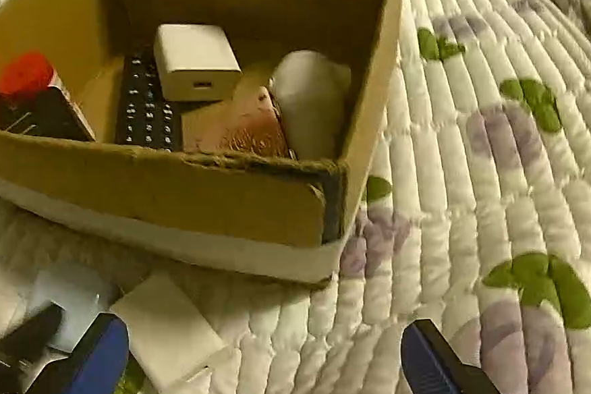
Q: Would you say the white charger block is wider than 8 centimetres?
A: No
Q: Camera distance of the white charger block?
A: 24.9 centimetres
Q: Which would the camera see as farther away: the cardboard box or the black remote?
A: The black remote
